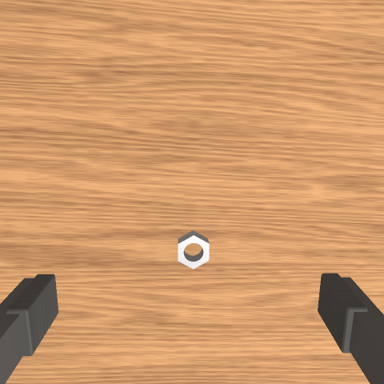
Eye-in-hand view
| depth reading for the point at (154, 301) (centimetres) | 24 |
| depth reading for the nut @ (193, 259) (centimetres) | 23 |
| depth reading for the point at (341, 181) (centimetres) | 23 |
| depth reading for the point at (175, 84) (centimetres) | 21 |
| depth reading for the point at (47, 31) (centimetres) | 20 |
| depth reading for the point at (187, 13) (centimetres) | 20 |
